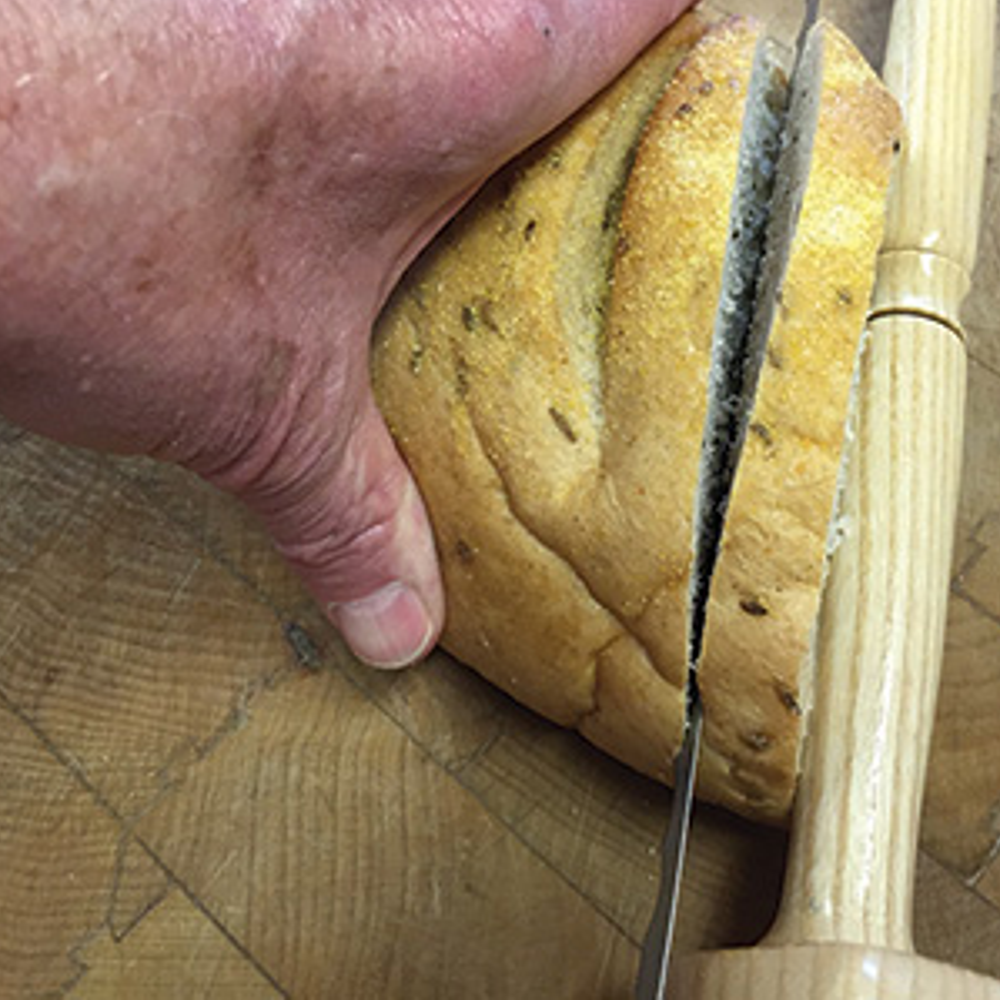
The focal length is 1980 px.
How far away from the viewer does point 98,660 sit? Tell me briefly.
Depth: 37.2 cm.
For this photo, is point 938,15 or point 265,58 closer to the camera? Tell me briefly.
Point 265,58.
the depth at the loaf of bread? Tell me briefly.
31.7 cm, roughly.
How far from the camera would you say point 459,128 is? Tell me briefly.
Approximately 30.6 cm.
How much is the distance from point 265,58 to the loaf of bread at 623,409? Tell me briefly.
Around 7.9 cm.
